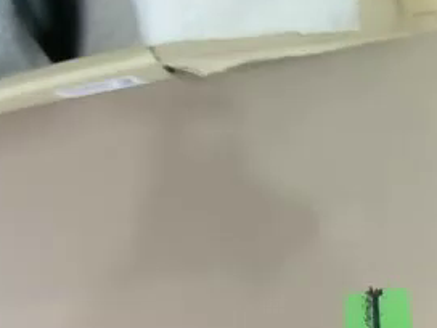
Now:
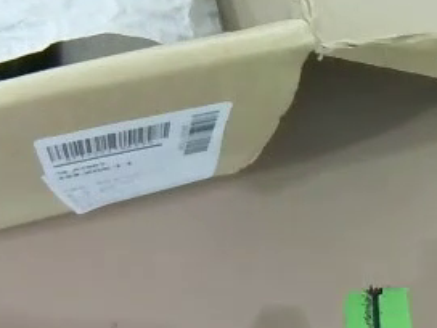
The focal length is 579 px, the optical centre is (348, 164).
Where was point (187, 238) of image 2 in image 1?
[147, 109]
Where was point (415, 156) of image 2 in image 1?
[288, 69]
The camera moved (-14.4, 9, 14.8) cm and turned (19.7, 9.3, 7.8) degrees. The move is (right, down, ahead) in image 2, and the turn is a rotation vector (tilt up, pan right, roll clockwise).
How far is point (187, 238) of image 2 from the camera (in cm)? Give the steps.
Same point in image 1: (147, 109)
Lens distortion: too large to triangulate
Estimated depth: about 21.9 cm
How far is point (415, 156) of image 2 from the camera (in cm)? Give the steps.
Same point in image 1: (288, 69)
Lens distortion: small
Corrected for the turn = (288, 69) rotated by (-19.7, -9.3, -7.8) degrees = (190, 286)
Disparity in x = 190 - 415 = -225 px
Pixels from centre = 190 - 348 = -158 px
Depth = (focal length * move right - pixels from centre * move ahead) / disparity = (579 * (-14.4) - (-158) * 14.8) / (-225) = (-8337.6 - (-2338.4)) / (-225) = -5999.2 / (-225) = 26.7 cm
